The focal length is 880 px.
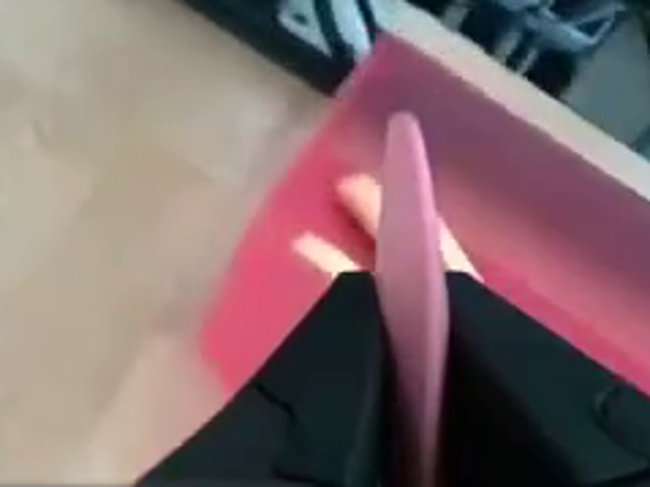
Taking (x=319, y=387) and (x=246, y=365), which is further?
(x=246, y=365)

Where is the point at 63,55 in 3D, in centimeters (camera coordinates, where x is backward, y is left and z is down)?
(-37.8, 11.4, -8.2)

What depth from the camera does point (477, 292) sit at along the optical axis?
100mm

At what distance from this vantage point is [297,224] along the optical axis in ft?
1.158

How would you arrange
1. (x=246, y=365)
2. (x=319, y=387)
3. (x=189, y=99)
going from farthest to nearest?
(x=189, y=99) → (x=246, y=365) → (x=319, y=387)

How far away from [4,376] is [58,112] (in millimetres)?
129

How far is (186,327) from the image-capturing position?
0.309 metres

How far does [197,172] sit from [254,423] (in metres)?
0.310

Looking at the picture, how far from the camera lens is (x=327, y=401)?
7.3 centimetres

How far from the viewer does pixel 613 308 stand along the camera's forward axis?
450 millimetres

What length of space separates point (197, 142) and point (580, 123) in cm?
34.7

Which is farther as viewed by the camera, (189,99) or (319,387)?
(189,99)

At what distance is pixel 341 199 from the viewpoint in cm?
38.0

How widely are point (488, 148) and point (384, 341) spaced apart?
0.357 m

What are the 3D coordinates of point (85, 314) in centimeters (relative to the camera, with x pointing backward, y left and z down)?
(-29.1, 7.8, 2.3)

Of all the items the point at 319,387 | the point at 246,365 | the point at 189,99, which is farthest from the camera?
the point at 189,99

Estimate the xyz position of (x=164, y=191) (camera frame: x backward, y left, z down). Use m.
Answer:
(-0.351, 0.064, -0.021)

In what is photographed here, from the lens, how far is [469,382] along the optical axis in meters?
0.085

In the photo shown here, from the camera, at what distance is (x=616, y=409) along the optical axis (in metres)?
0.071

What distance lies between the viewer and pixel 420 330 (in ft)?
0.296

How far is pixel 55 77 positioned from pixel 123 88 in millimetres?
31

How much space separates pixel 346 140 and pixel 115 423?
17.2 cm
